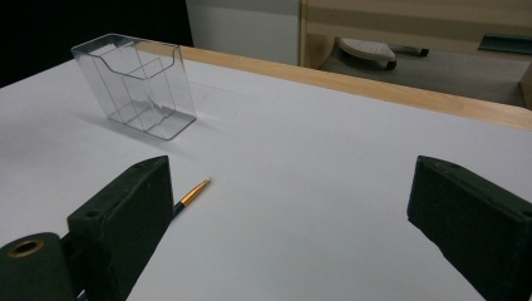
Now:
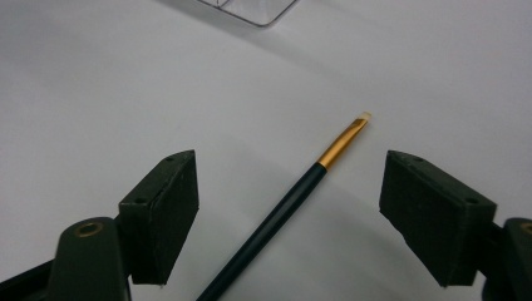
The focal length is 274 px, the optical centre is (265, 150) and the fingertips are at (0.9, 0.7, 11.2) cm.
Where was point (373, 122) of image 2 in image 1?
[214, 181]
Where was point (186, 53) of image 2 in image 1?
[122, 156]
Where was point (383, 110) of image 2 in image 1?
[222, 175]
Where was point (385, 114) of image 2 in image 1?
[221, 177]
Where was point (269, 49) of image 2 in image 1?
[169, 151]
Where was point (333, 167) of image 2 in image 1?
[189, 204]
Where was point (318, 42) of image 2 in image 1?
[196, 145]
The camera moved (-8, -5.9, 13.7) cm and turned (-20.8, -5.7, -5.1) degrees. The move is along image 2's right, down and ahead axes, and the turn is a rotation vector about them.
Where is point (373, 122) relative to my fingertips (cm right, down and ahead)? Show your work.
Same point in image 1: (214, 181)
Lens distortion: small
Corrected for the turn = (214, 181) rotated by (20.8, 5.7, 5.1) degrees = (243, 77)
Shift in x = 243 - 373 = -130 px
Pixels from centre = 243 - 265 = -22 px
Depth = (focal length * move right - pixels from centre * move ahead) / shift = (274 * (-8) - (-22) * 13.7) / (-130) = (-2192 - (-301.4)) / (-130) = -1890.6 / (-130) = 14.5 cm
Right of the camera = (x - centre x) * depth / focal length = (373 - 265) * 14.5 / 274 = 5.7 cm
Down from the camera = (y - centre y) * depth / focal length = (122 - 150) * 14.5 / 274 = -1.5 cm
From the fingertips = (right, down, depth) - fingertips = (5.7, -1.5, 14.5) - (0.9, 0.7, 11.2) = (4.8, -2.2, 3.3) cm
If I closed now, would that point be between the fingertips? no
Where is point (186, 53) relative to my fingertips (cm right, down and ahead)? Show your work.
Same point in image 1: (122, 156)
Lens distortion: small
Corrected for the turn = (122, 156) rotated by (20.8, 5.7, 5.1) degrees = (152, 43)
Shift in x = 152 - 186 = -34 px
Pixels from centre = 152 - 265 = -113 px
Depth = (focal length * move right - pixels from centre * move ahead) / shift = (274 * (-8) - (-113) * 13.7) / (-34) = (-2192 - (-1548.1)) / (-34) = -643.9 / (-34) = 18.9 cm
Right of the camera = (x - centre x) * depth / focal length = (186 - 265) * 18.9 / 274 = -5.4 cm
Down from the camera = (y - centre y) * depth / focal length = (53 - 150) * 18.9 / 274 = -6.7 cm
From the fingertips = (right, down, depth) - fingertips = (-5.4, -6.7, 18.9) - (0.9, 0.7, 11.2) = (-6.3, -7.4, 7.7) cm
If I closed now, would that point be between the fingertips? no
